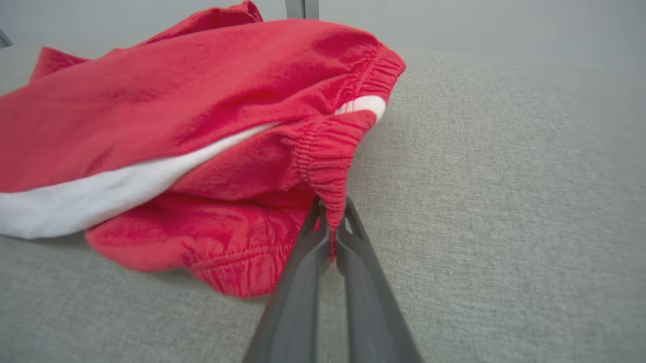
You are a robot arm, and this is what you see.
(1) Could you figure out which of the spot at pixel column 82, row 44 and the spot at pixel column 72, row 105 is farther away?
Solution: Depth comparison of the spot at pixel column 82, row 44 and the spot at pixel column 72, row 105: the farther is the spot at pixel column 82, row 44.
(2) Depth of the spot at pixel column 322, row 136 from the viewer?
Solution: Seen from the camera, the spot at pixel column 322, row 136 lies at a depth of 9.5 cm.
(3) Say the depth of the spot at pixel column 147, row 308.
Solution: The camera sees the spot at pixel column 147, row 308 at a depth of 11.0 cm.
